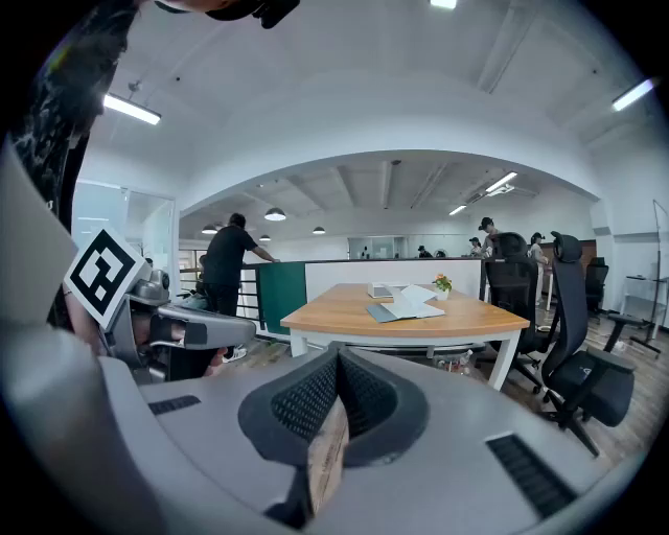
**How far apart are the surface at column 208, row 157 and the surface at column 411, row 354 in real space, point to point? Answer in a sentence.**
The 3D distance between the surface at column 208, row 157 and the surface at column 411, row 354 comes to 4.37 meters.

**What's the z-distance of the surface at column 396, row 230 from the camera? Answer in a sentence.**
The depth of the surface at column 396, row 230 is 6.03 meters.

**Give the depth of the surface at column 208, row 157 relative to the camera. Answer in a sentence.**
From the lens, the surface at column 208, row 157 is about 2.05 meters away.

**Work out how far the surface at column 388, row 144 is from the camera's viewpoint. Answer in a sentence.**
The camera sees the surface at column 388, row 144 at a depth of 1.46 meters.

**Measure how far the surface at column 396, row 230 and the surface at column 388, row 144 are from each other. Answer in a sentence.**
The vector from the surface at column 396, row 230 to the surface at column 388, row 144 has a length of 4.91 meters.

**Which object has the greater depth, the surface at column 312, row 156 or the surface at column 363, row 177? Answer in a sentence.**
Of the surface at column 312, row 156 and the surface at column 363, row 177, the more distant from the viewpoint is the surface at column 363, row 177.

